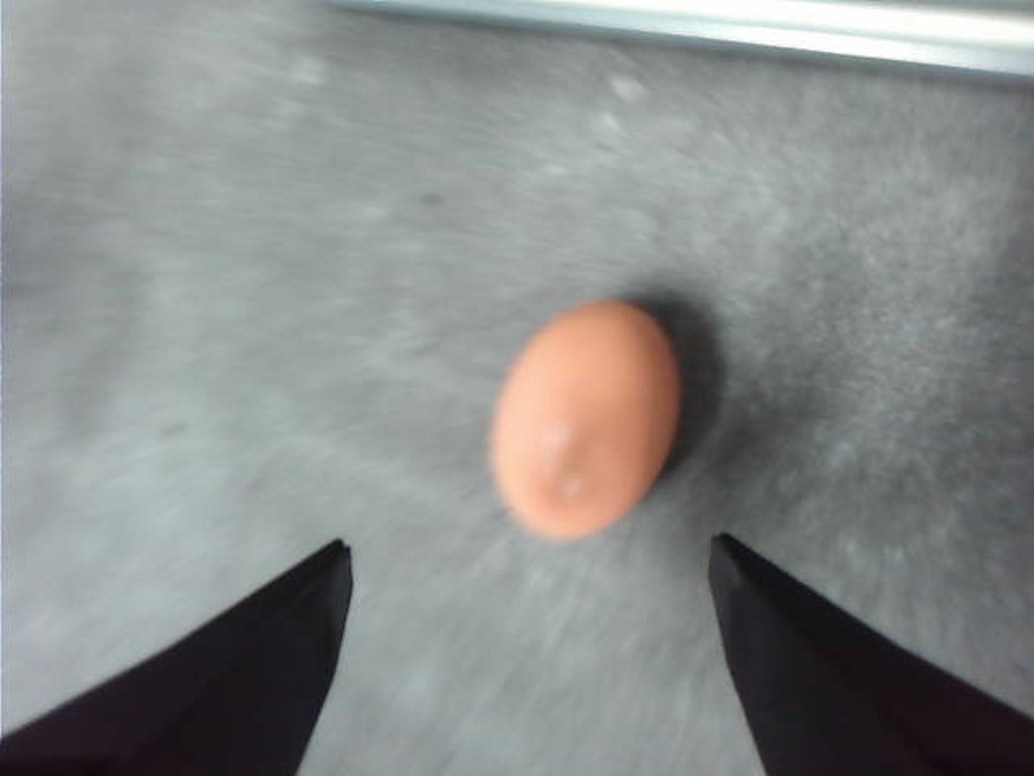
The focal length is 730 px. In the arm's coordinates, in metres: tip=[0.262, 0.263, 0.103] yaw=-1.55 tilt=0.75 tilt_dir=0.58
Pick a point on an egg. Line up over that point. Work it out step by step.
Egg: pixel (587, 408)
Spot straight below the gripper: (662, 564)
Error right in the image ≈ -0.006 m
Error up in the image ≈ 0.035 m
Image right, in the arm's axes = (cos(yaw), sin(yaw)) = (cos(-1.55), sin(-1.55)) = (0.021, -1.000)
Image up, in the arm's axes = (-sin(yaw), cos(yaw)) = (1.000, 0.021)
Move = error right × image right + error up × image up = -0.006 × (0.021, -1.000) + 0.035 × (1.000, 0.021) = (0.035, 0.007) m
Target = tip + move = (0.262, 0.263) + (0.035, 0.007) = (0.297, 0.270) m
Length of the move = √(0.035² + 0.007²) = 0.036 m
Lined up already (within 0.02 m)? 0.036 ≥ 0.02, so no
